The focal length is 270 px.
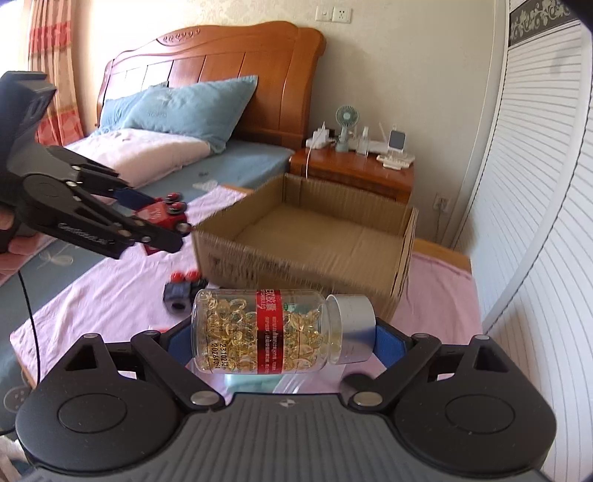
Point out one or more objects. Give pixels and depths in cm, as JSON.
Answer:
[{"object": "pink blanket", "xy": [111, 293], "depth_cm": 33.6}, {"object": "box", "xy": [315, 237], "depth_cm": 44.8}]

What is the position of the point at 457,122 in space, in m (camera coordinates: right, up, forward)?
(0.790, 0.613, 1.001)

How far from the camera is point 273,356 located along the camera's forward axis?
0.11m

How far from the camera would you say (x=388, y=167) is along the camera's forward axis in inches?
40.50

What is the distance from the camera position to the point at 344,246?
1.412ft

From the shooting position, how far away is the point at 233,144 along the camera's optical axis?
1189 mm

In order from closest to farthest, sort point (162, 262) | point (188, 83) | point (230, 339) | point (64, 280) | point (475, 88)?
point (230, 339), point (162, 262), point (64, 280), point (475, 88), point (188, 83)

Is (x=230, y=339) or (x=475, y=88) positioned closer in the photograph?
(x=230, y=339)

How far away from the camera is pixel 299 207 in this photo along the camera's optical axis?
52.6cm

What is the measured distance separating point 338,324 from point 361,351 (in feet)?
0.06

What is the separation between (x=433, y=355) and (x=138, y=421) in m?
0.08

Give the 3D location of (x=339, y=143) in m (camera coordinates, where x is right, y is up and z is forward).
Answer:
(0.229, 0.489, 1.130)

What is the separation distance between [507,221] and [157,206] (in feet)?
3.09

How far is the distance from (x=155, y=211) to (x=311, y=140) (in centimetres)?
105.3

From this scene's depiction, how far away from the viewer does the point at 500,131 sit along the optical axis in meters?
0.80

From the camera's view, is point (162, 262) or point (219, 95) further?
point (219, 95)

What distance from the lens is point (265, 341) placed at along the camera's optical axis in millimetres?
113

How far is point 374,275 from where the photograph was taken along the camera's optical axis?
37.5 centimetres
